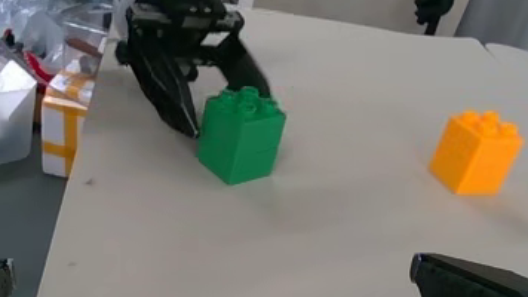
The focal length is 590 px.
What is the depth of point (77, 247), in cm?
25.5
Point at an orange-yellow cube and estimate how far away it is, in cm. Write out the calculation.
Location: (476, 150)
Endpoints: (455, 192), (495, 113)
Apparent span = √((495 − 455)² + (192 − 113)²) = 89 px
Real span ≈ 5.0 cm
Depth = focal length × real span ÷ apparent span = 590 × 5.0 ÷ 89 = 33.1 cm
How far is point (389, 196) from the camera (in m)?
0.34
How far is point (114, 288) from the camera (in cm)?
23.9
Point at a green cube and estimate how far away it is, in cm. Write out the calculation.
Location: (243, 123)
Endpoints: (228, 182), (251, 87)
Apparent span = √((251 − 228)² + (182 − 87)²) = 98 px
Real span ≈ 5.1 cm
Depth = focal length × real span ÷ apparent span = 590 × 5.1 ÷ 98 = 30.7 cm
